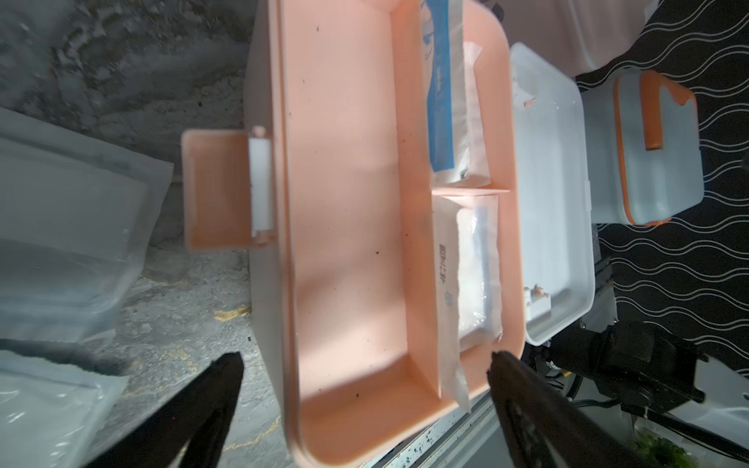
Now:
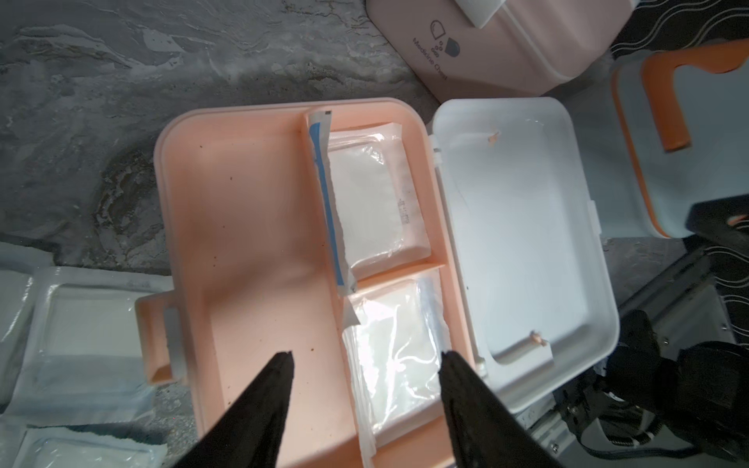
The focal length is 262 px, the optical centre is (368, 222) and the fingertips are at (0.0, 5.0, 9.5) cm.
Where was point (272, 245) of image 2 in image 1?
[353, 123]
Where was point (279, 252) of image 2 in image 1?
[358, 134]
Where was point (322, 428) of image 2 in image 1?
[377, 341]
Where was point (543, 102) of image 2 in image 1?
[569, 86]
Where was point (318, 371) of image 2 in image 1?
[380, 279]
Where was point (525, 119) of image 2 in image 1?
[553, 96]
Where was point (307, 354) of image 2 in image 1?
[372, 257]
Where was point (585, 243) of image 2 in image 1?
[577, 218]
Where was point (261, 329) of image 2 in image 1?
[330, 216]
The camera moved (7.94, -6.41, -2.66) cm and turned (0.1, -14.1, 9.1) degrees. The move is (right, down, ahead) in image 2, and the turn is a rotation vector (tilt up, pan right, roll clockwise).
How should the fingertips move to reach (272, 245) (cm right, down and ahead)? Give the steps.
In image 1: (353, 123)
Lens distortion: small
Without the rotation = (353, 123) rotated by (-0.1, 14.1, -9.1) degrees = (402, 121)
Shift in x = 402 − 272 = 130 px
Pixels from centre = 402 − 368 = 34 px
Depth = (focal length × move right − pixels from centre × move ahead) / shift = (262 × 7.94 − 34 × (-2.66)) / 130 = (2080.28 − (-90.44)) / 130 = 2170.72 / 130 = 16.7 cm
Right of the camera = (x − centre x) × depth / focal length = (272 − 368) × 16.7 / 262 = -6.1 cm
Down from the camera = (y − centre y) × depth / focal length = (245 − 222) × 16.7 / 262 = 1.5 cm
From the fingertips = (right, down, depth) − fingertips = (-6.1, 1.5, 16.7) − (0.0, 5.0, 9.5) = (-6.1, -3.5, 7.2) cm
If I closed now, would that point be between the fingertips? no
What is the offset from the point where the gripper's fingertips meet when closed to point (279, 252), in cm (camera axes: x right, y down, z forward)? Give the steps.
In image 1: (358, 134)
Lens distortion: small
Without the rotation = (358, 134) rotated by (-0.1, 14.1, -9.1) degrees = (409, 131)
Shift in x = 409 − 279 = 130 px
Pixels from centre = 409 − 368 = 41 px
Depth = (focal length × move right − pixels from centre × move ahead) / shift = (262 × 7.94 − 41 × (-2.66)) / 130 = (2080.28 − (-109.06)) / 130 = 2189.34 / 130 = 16.8 cm
Right of the camera = (x − centre x) × depth / focal length = (279 − 368) × 16.8 / 262 = -5.7 cm
Down from the camera = (y − centre y) × depth / focal length = (252 − 222) × 16.8 / 262 = 1.9 cm
From the fingertips = (right, down, depth) − fingertips = (-5.7, 1.9, 16.8) − (0.0, 5.0, 9.5) = (-5.7, -3.1, 7.3) cm
If I closed now, would that point be between the fingertips? no
